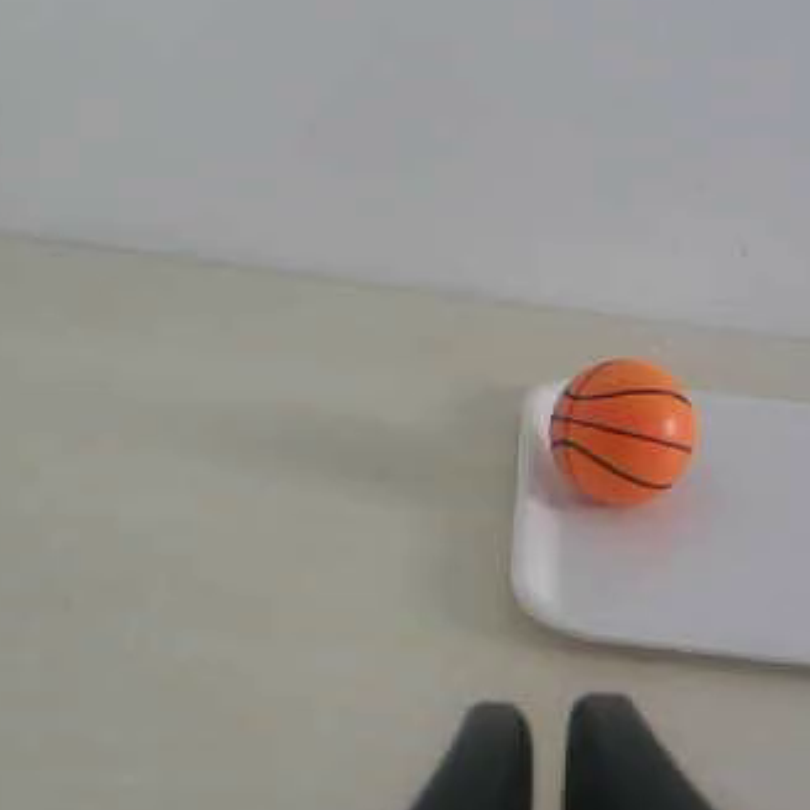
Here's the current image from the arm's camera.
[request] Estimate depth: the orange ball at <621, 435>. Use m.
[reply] 0.479 m
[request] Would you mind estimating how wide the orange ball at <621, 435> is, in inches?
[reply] 2.3 in
